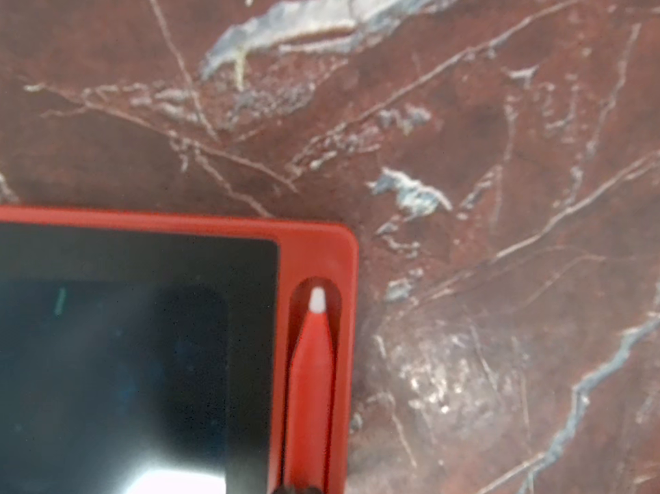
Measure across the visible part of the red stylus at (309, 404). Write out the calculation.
Physical size ≈ 3.8 cm
Edge pixels: (303, 487), (318, 286)
Size in the image = √((318 − 303)² + (487 − 286)²) = 202 px
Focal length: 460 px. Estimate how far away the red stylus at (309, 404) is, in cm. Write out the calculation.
Distance = focal length × physical size ÷ size in the image = 460 × 3.8 ÷ 202 = 8.7 cm
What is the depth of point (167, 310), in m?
0.088
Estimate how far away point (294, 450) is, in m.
0.092
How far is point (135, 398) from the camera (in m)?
0.092
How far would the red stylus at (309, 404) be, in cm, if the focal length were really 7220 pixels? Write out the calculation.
Distance = focal length × physical size ÷ size in the image = 7220 × 3.8 ÷ 202 = 135.8 cm
